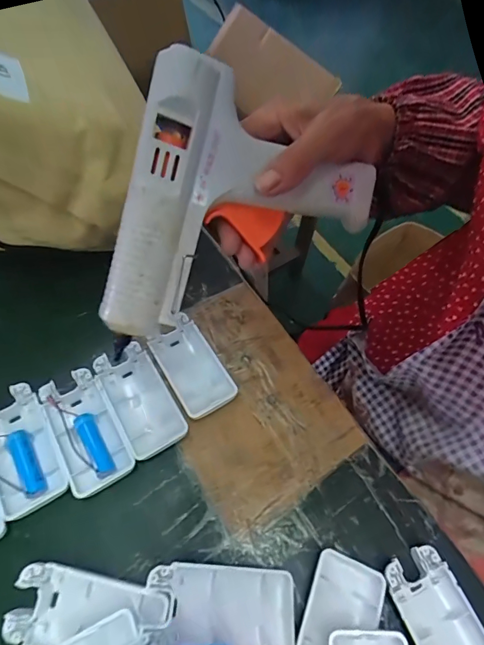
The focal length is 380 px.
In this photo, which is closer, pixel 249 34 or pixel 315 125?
pixel 315 125

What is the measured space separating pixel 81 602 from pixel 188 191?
0.266 metres

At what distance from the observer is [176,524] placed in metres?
0.274

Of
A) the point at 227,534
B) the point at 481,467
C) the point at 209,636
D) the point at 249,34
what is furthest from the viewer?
the point at 249,34

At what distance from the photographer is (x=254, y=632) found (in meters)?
0.236

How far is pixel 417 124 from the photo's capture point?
276 mm

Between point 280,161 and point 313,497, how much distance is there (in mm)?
242

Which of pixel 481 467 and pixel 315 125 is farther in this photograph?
pixel 481 467

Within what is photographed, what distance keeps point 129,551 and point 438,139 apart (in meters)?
0.376

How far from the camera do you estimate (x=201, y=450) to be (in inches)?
11.78

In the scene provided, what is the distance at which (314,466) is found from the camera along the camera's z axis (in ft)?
0.982

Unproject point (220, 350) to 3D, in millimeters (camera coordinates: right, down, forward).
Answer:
(-19, 26, 346)

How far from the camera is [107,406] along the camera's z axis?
30.5 centimetres

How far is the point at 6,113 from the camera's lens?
24.3cm

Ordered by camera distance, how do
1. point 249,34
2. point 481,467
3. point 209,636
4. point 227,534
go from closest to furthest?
point 209,636 < point 227,534 < point 481,467 < point 249,34

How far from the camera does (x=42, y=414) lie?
295mm

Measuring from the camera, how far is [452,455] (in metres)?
0.322

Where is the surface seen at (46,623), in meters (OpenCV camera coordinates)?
(-0.122, 0.188, 0.237)

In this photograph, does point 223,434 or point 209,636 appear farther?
point 223,434

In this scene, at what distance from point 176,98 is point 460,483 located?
38.5 centimetres

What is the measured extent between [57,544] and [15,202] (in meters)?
0.252

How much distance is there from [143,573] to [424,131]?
0.372 meters

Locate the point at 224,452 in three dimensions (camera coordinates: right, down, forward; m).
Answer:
(-0.014, 0.103, 0.301)
